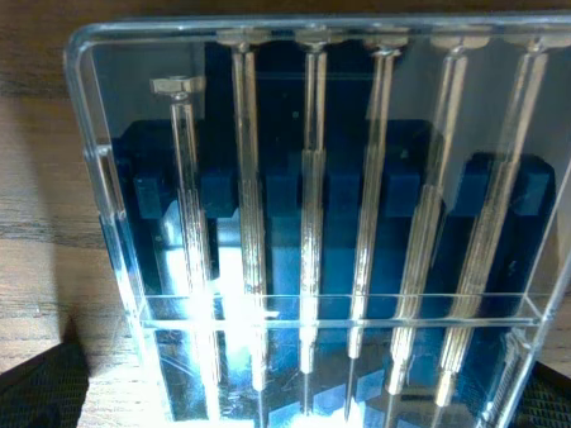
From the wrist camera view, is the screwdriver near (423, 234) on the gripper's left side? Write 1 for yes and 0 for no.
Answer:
0
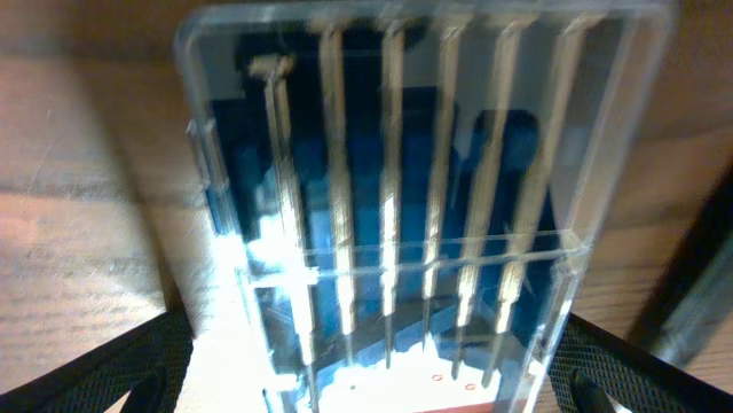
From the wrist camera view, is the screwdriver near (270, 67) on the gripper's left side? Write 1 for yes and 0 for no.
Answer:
1
